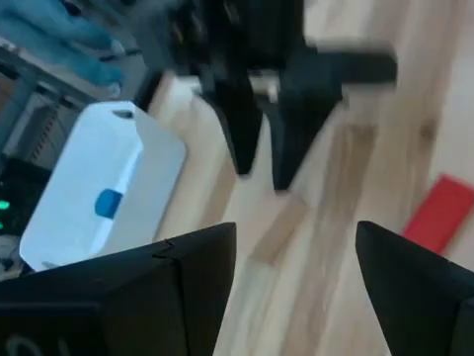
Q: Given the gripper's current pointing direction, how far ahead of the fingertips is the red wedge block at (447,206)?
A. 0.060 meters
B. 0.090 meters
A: B
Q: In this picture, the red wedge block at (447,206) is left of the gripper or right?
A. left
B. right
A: B
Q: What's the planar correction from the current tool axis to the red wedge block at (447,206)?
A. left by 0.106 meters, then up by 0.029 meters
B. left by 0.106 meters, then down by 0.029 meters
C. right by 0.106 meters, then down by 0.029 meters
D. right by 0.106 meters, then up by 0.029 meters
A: C
